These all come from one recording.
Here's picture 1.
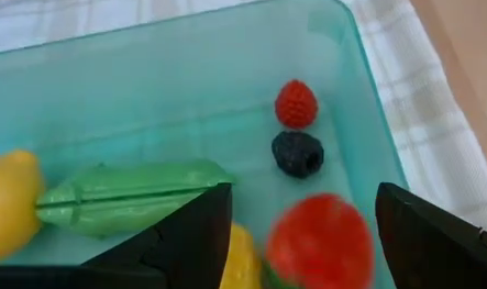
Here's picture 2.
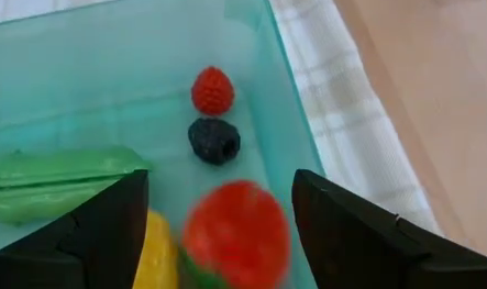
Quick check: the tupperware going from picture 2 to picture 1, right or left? Right
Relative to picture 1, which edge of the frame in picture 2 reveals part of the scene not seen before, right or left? Right
